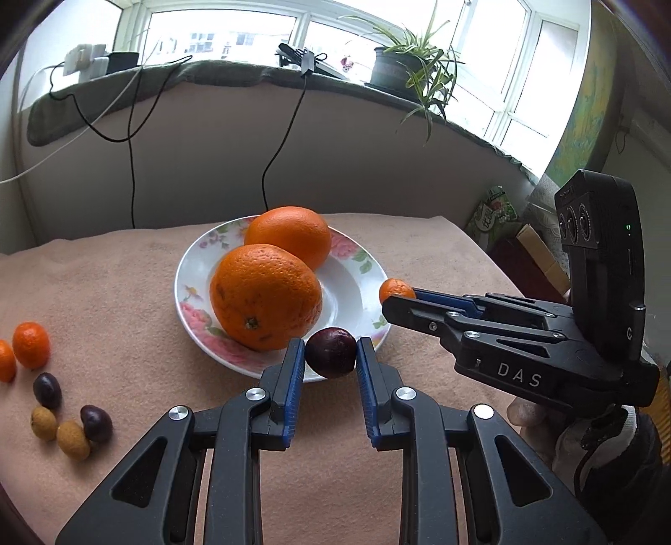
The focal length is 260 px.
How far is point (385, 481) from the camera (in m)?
0.125
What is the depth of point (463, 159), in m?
0.563
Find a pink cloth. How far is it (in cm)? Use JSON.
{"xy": [124, 356], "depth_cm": 13.9}
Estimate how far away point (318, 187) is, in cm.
46.4
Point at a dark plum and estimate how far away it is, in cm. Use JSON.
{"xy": [331, 347], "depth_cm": 11.2}
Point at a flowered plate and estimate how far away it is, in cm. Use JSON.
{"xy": [350, 277], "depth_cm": 24.1}
